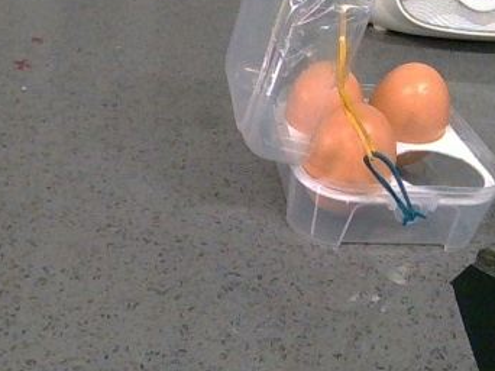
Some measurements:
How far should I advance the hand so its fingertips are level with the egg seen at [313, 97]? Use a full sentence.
The forward offset of the egg seen at [313, 97] from the gripper's fingertips along the approach axis is 135 mm.

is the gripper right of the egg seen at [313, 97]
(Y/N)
N

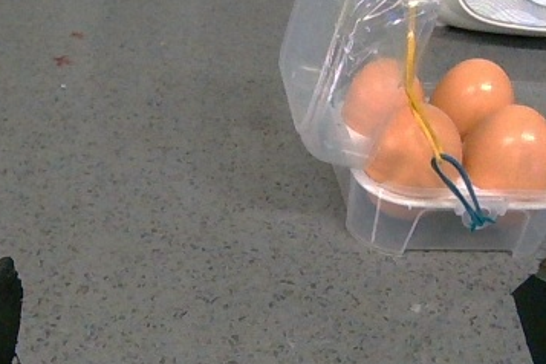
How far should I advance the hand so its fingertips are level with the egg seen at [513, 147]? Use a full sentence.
The forward offset of the egg seen at [513, 147] from the gripper's fingertips along the approach axis is 142 mm.

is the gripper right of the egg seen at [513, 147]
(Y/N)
N

